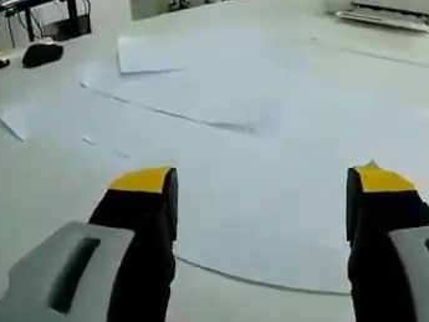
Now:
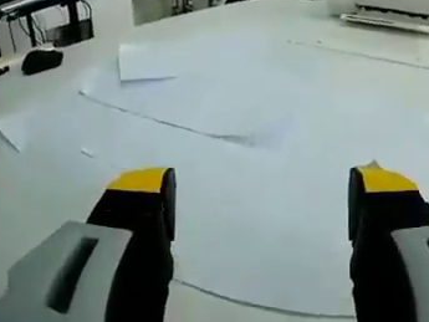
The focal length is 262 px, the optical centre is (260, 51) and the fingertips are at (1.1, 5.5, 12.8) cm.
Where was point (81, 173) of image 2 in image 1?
[83, 160]
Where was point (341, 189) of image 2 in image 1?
[338, 186]
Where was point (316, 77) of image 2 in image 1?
[311, 72]
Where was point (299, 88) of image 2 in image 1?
[294, 82]
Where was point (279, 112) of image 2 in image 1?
[275, 104]
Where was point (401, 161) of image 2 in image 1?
[394, 157]
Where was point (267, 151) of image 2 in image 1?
[264, 140]
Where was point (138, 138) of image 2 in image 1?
[138, 127]
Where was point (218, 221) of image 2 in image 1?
[217, 204]
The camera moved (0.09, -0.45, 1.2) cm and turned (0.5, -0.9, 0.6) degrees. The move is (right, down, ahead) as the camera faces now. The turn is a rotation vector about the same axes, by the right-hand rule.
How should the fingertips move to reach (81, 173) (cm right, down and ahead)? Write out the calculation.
Match in image 1: (83, 160)
Lens distortion: too large to triangulate
Estimated depth ≈ 16.8 cm
Right of the camera ≈ -15.4 cm
Down from the camera ≈ 10.5 cm
Offset = (right, down, depth) − fingertips = (-15.4, 10.5, 16.8) − (1.1, 5.5, 12.8) = (-16.5, 5.0, 4.0) cm
Is that point where the fingertips would close? no
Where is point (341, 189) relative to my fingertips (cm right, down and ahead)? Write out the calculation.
Match in image 1: (338, 186)
Lens distortion: too large to triangulate
Estimated depth ≈ 16.7 cm
Right of the camera ≈ 5.9 cm
Down from the camera ≈ 10.1 cm
Offset = (right, down, depth) − fingertips = (5.9, 10.1, 16.7) − (1.1, 5.5, 12.8) = (4.8, 4.6, 3.9) cm
Is that point where the fingertips would close? no
